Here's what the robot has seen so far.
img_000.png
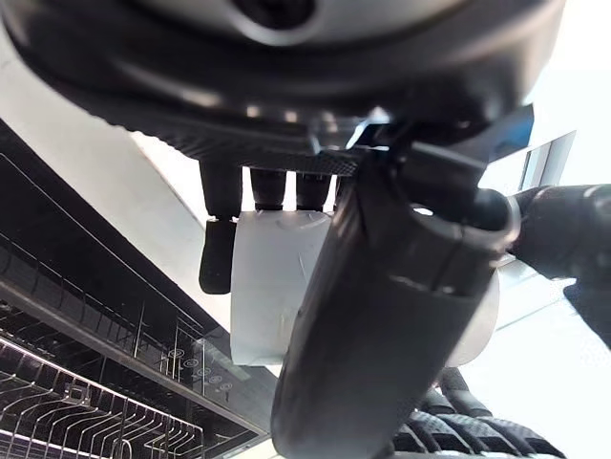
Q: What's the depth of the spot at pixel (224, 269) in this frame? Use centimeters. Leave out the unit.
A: 14
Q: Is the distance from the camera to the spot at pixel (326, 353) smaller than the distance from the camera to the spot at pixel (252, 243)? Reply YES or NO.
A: YES
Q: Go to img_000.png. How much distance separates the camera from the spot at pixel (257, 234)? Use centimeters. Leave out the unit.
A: 12
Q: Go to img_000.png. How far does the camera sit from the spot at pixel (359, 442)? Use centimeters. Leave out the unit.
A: 8
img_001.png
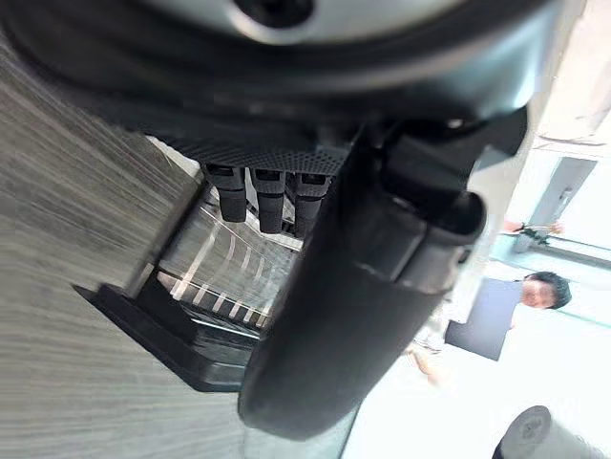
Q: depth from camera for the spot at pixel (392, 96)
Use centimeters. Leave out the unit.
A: 5
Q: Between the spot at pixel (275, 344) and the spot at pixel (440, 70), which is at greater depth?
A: spot at pixel (275, 344)
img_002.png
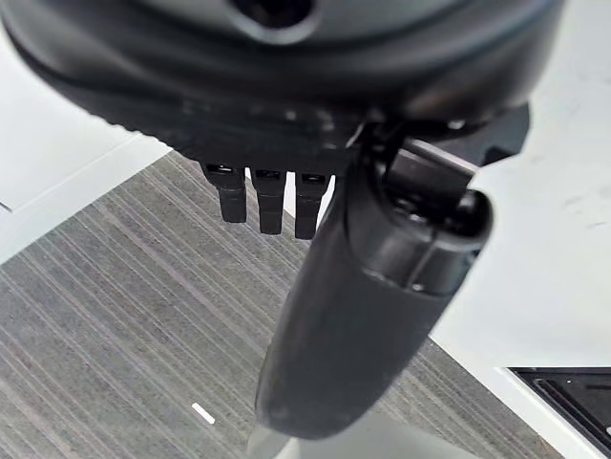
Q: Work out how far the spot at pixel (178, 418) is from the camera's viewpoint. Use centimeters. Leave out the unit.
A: 53
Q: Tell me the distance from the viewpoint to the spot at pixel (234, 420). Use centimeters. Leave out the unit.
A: 55
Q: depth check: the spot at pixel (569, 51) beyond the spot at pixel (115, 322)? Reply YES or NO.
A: NO
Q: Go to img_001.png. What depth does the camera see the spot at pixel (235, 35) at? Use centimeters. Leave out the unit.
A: 4
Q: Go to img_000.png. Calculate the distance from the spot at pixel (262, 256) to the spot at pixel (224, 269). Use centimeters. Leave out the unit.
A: 3
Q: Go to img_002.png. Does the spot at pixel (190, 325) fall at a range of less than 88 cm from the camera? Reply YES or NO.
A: YES
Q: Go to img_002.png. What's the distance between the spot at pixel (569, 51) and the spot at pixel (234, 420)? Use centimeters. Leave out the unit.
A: 67
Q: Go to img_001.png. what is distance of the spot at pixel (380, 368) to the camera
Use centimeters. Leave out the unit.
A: 7
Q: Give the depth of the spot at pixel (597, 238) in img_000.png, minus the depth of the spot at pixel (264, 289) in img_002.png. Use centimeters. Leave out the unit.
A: -56
